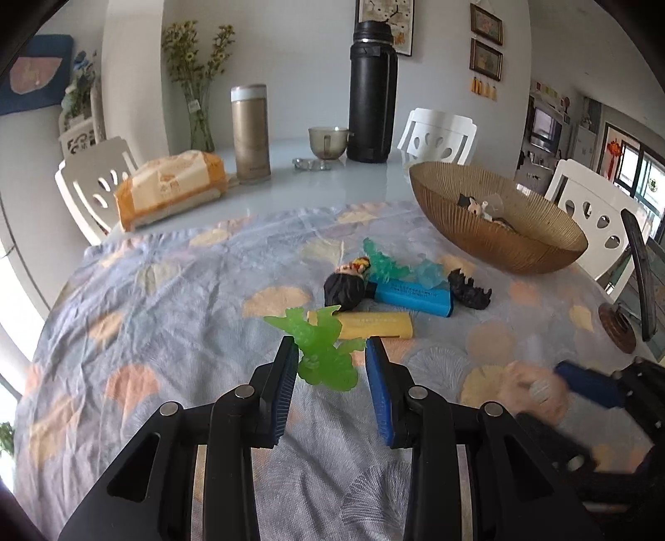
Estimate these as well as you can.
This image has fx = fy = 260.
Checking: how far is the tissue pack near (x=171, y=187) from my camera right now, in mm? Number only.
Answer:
329
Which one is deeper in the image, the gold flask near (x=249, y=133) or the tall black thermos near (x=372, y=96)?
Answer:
tall black thermos
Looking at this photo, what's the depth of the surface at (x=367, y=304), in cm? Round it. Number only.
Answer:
21
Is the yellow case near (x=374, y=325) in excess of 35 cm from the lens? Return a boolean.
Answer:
False
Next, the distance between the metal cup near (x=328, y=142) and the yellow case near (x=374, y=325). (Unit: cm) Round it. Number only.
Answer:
53
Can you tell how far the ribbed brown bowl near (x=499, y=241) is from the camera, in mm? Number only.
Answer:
194
